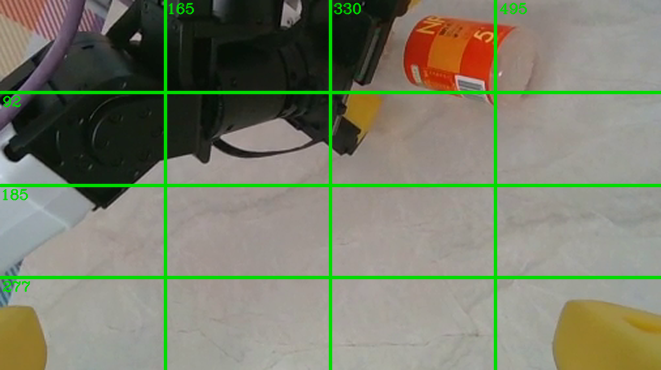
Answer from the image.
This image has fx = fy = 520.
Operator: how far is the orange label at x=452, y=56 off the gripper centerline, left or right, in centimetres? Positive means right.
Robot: 11.5
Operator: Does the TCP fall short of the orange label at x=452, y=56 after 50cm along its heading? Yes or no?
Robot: no
